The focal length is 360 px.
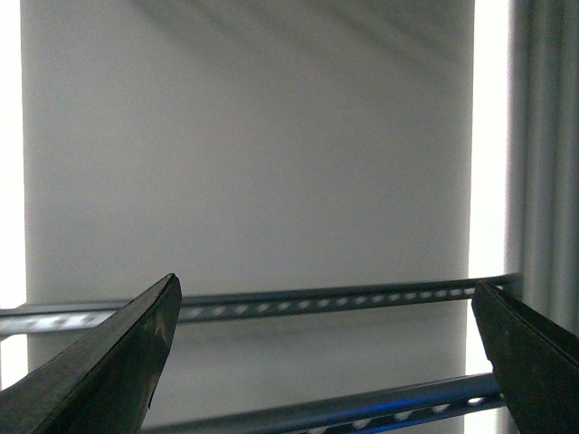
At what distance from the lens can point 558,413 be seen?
0.071m

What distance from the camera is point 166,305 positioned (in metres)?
0.087

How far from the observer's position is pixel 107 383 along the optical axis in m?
0.067

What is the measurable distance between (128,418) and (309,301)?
707mm

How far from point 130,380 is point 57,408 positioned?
19mm

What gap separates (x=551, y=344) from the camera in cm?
7.3

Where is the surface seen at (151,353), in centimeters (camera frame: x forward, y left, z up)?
(8.2, 3.1, -3.0)

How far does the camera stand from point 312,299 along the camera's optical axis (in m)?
0.771

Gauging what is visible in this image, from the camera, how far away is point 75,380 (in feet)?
0.201

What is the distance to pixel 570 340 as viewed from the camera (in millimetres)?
74

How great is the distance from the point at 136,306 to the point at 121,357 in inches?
0.48

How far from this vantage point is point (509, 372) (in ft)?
0.274

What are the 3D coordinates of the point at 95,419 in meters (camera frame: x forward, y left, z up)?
(0.065, 0.035, -0.036)

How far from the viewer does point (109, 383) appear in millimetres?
67

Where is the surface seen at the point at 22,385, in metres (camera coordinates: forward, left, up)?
(0.061, 0.045, -0.028)

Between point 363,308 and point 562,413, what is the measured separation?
79.1 cm
